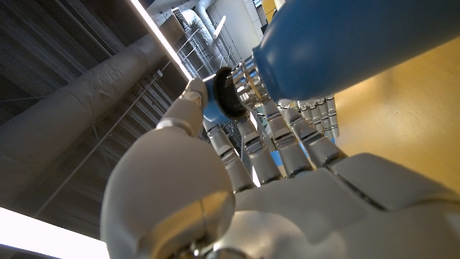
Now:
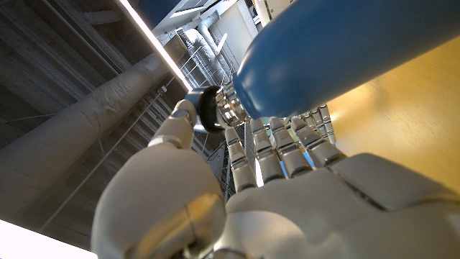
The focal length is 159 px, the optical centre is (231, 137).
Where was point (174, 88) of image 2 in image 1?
[170, 72]
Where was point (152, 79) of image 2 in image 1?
[146, 62]
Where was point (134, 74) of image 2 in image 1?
[128, 56]
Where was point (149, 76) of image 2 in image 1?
[143, 59]
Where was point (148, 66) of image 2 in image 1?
[143, 48]
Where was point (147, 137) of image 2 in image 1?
[143, 123]
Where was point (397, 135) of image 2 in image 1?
[404, 130]
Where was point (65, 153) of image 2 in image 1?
[58, 138]
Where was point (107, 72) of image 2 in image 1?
[99, 53]
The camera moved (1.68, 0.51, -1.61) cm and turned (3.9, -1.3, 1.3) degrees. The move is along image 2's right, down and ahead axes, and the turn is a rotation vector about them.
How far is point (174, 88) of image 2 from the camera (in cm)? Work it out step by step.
In image 1: (170, 72)
Lens distortion: small, but non-square pixels can throw off triangulation
Estimated depth ≈ 433.2 cm
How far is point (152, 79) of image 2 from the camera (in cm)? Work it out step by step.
In image 1: (146, 62)
Lens distortion: small, but non-square pixels can throw off triangulation
Estimated depth ≈ 273.0 cm
